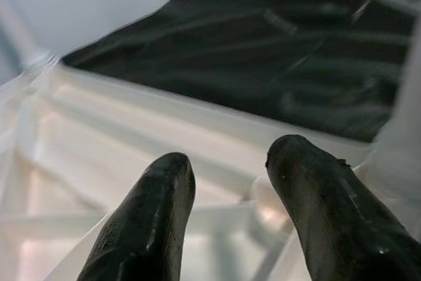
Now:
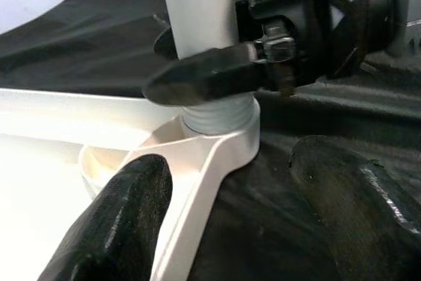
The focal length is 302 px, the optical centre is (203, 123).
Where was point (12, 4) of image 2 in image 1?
out of view
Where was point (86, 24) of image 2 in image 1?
[196, 18]
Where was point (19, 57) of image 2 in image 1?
[141, 45]
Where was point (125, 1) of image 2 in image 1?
out of view
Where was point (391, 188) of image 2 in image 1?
on the gripper
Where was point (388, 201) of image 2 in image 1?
on the gripper
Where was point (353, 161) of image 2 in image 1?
on the gripper
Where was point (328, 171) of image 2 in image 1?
on the gripper
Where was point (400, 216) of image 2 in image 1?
on the gripper
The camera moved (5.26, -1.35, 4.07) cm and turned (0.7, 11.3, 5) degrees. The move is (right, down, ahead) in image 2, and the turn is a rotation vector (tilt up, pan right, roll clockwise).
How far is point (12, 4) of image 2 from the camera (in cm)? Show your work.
Match in image 1: out of view, so can't triangulate
Estimated depth: about 55.4 cm
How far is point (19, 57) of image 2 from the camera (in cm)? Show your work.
Match in image 1: (141, 45)
Lens distortion: small
Without the rotation = (141, 45) rotated by (-0.7, -11.3, -5) degrees = (69, 53)
Shift in x = 69 - 19 = 50 px
Pixels from centre = 69 - 203 = -134 px
Depth = (focal length * move right - pixels from centre * move ahead) / shift = (302 * 5.26 - (-134) * 4.07) / 50 = (1588.52 - (-545.38)) / 50 = 2133.9 / 50 = 42.7 cm
